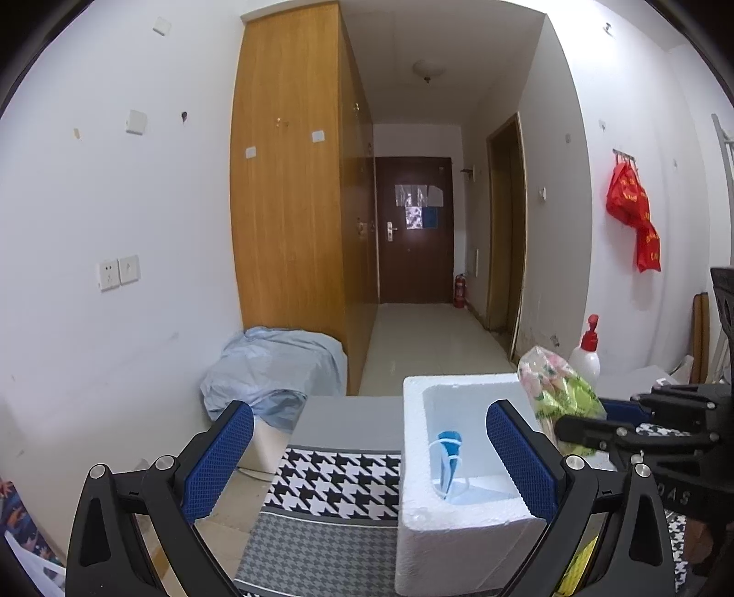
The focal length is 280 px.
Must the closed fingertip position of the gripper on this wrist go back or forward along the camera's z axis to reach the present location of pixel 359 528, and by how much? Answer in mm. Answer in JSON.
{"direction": "forward", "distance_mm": 128}

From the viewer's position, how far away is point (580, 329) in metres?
1.22

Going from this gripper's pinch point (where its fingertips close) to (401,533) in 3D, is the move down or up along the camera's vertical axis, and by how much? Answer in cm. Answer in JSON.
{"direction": "down", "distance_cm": 8.8}

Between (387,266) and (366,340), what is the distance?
1.77 m

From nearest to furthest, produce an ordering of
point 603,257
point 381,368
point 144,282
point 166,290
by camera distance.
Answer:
1. point 144,282
2. point 166,290
3. point 603,257
4. point 381,368

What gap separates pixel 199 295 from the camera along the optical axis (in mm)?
1071

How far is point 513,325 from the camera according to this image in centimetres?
231.3

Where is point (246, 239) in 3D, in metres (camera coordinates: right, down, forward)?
(-0.634, -0.414, 1.319)

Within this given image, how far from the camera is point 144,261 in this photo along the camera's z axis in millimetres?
734

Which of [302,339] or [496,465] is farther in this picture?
[302,339]

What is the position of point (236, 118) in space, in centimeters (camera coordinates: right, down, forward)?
(-71.2, -107.4, 110.1)

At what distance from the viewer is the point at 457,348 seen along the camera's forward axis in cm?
249.5

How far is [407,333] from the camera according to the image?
2.89 m

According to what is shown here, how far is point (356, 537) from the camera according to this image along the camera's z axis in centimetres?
24.7

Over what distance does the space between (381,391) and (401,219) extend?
2543mm

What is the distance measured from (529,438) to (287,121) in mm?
1520

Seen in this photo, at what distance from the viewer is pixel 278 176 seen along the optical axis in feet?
3.95

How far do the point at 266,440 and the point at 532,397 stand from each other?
3.737 ft

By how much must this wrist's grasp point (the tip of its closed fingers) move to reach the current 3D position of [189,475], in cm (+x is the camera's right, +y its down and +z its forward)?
(-5.2, 1.1, -7.0)

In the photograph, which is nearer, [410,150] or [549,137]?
[549,137]

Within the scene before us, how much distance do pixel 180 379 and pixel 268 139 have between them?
118.3cm

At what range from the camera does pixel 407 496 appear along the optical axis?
0.466ft

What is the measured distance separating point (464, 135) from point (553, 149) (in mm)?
2328

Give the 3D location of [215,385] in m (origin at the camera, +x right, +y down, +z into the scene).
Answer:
(-0.630, 0.271, 1.019)

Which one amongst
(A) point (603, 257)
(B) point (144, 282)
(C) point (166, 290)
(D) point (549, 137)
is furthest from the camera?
(D) point (549, 137)

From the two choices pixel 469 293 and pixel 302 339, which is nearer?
pixel 302 339

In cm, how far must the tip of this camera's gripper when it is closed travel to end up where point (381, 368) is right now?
211.1
